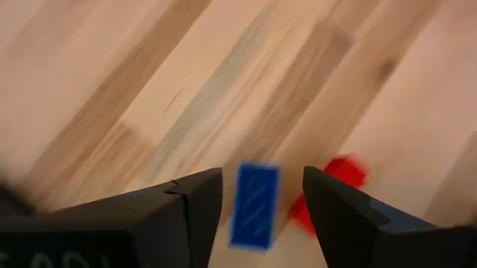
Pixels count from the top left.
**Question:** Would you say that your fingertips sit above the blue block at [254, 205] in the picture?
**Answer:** Yes.

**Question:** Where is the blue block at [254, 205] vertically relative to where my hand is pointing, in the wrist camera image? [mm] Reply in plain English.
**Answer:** Roughly 62mm down.

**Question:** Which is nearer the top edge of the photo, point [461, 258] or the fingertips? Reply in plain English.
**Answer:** The fingertips are nearer the top of the photo than point [461, 258].

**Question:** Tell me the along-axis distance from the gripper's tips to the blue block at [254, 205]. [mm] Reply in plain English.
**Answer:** Estimated 66mm.

